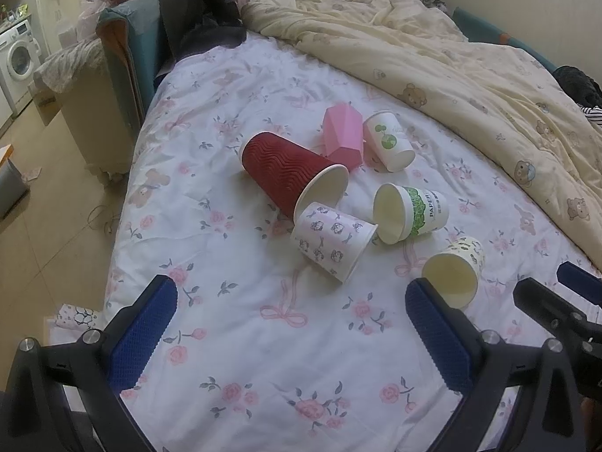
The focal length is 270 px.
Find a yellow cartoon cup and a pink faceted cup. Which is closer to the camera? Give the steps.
Yellow cartoon cup: at (456, 271), depth ≈ 24.1 cm
Pink faceted cup: at (344, 135), depth ≈ 37.5 cm
Compare the depths: 24.1 < 37.5
Closer to the camera: yellow cartoon cup
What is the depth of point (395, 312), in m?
0.263
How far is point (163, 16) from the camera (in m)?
0.459
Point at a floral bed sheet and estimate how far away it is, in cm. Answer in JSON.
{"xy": [245, 337], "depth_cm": 23.0}
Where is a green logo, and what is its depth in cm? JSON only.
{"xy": [390, 141], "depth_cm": 38.5}
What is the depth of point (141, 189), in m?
0.317
